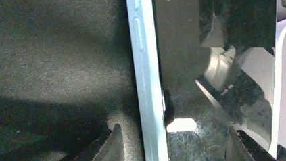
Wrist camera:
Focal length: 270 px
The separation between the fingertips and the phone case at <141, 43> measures 3.8 centimetres.
